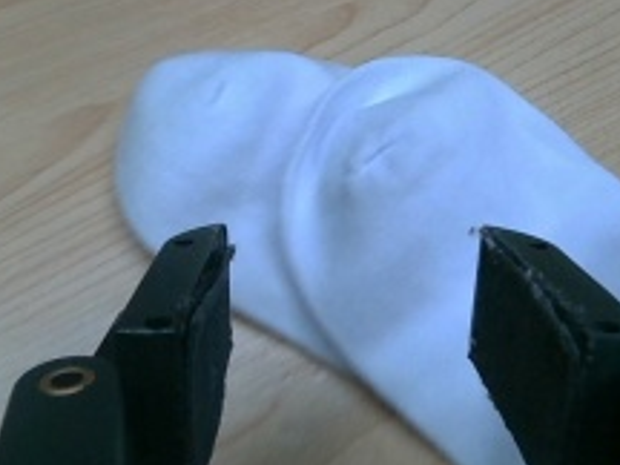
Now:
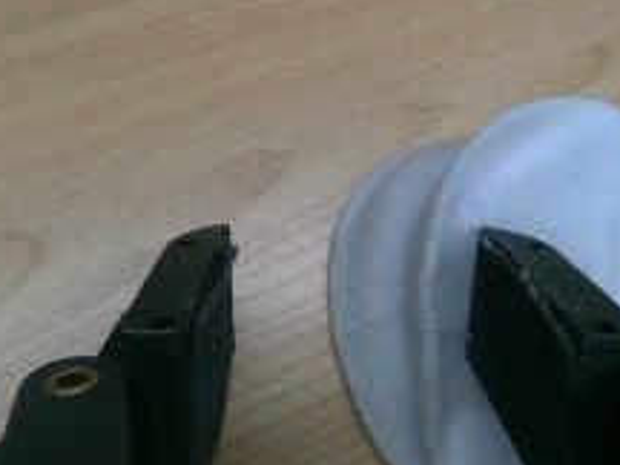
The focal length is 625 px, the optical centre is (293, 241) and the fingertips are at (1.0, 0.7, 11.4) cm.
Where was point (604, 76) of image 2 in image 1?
[353, 24]
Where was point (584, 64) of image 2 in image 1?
[337, 18]
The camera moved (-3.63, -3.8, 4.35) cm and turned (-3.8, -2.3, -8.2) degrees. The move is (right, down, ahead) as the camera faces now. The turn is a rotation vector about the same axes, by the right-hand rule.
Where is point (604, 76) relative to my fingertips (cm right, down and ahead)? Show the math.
Same point in image 1: (353, 24)
Lens distortion: small
Without the rotation = (353, 24) rotated by (3.8, 2.3, 8.2) degrees = (415, -12)
Shift in x = 415 - 604 = -189 px
Pixels from centre = 415 - 293 = 122 px
Depth = (focal length * move right - pixels from centre * move ahead) / shift = (625 * (-3.63) - 122 * 4.35) / (-189) = (-2268.75 - 530.7) / (-189) = -2799.45 / (-189) = 14.8 cm
Right of the camera = (x - centre x) * depth / focal length = (604 - 293) * 14.8 / 625 = 7.4 cm
Down from the camera = (y - centre y) * depth / focal length = (76 - 241) * 14.8 / 625 = -3.9 cm
Offset = (right, down, depth) - fingertips = (7.4, -3.9, 14.8) - (1.0, 0.7, 11.4) = (6.4, -4.6, 3.4) cm
Would the fingertips close on that exact spot? no
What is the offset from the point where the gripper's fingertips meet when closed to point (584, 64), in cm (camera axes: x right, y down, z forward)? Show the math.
Same point in image 1: (337, 18)
Lens distortion: small
Without the rotation = (337, 18) rotated by (3.8, 2.3, 8.2) degrees = (399, -20)
Shift in x = 399 - 584 = -185 px
Pixels from centre = 399 - 293 = 106 px
Depth = (focal length * move right - pixels from centre * move ahead) / shift = (625 * (-3.63) - 106 * 4.35) / (-185) = (-2268.75 - 461.1) / (-185) = -2729.85 / (-185) = 14.8 cm
Right of the camera = (x - centre x) * depth / focal length = (584 - 293) * 14.8 / 625 = 6.9 cm
Down from the camera = (y - centre y) * depth / focal length = (64 - 241) * 14.8 / 625 = -4.2 cm
Offset = (right, down, depth) - fingertips = (6.9, -4.2, 14.8) - (1.0, 0.7, 11.4) = (5.9, -4.9, 3.4) cm
Would the fingertips close on that exact spot? no
